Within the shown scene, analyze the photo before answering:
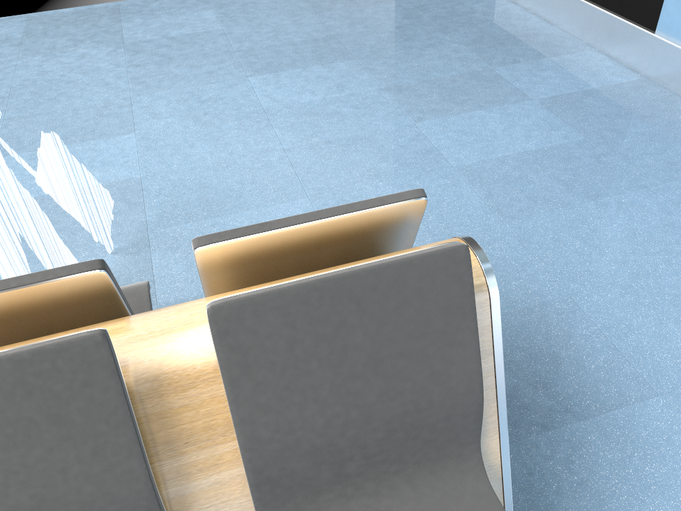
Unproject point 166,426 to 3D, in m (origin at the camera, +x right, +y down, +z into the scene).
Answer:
(-0.32, 0.32, 1.15)

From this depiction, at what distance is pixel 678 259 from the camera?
2430 mm

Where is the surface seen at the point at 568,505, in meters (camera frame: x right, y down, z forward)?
(0.62, 0.68, 1.67)

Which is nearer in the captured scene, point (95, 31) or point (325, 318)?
point (325, 318)

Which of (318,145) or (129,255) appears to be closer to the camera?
(129,255)

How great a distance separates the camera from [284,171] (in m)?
3.08

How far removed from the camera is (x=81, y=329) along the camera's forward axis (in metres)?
1.18

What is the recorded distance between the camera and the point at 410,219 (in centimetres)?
134

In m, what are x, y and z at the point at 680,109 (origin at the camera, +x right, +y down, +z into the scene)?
(1.86, -0.80, 3.39)

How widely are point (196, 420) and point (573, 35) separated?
4.07 meters

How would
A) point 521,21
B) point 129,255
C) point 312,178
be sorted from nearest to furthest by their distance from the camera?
point 129,255 → point 312,178 → point 521,21

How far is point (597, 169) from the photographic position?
2963 millimetres

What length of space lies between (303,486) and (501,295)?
4.36 feet

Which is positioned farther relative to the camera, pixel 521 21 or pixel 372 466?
pixel 521 21

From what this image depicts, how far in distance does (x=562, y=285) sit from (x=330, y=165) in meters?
1.30

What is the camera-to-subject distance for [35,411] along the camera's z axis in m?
1.01

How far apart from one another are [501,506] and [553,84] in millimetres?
3019

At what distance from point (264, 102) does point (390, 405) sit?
2.83 meters

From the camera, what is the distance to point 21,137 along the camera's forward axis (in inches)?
137

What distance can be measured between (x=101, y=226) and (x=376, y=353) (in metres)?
1.77

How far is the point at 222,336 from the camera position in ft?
3.48

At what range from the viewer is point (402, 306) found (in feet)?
3.73

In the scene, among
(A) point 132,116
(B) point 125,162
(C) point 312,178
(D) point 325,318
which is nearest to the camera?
(D) point 325,318
